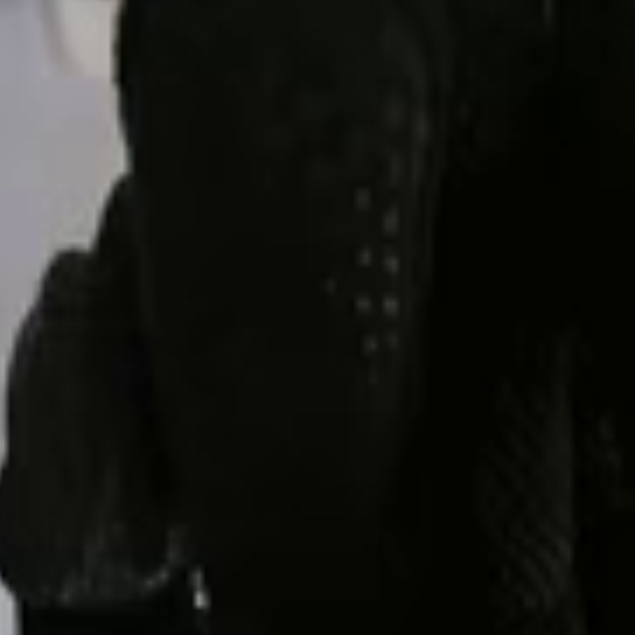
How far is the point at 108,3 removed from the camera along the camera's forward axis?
2763 millimetres

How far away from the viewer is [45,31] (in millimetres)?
2892

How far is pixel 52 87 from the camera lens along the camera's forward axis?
2.895 m

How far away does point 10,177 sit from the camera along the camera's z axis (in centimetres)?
301.4

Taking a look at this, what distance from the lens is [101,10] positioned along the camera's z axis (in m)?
2.777
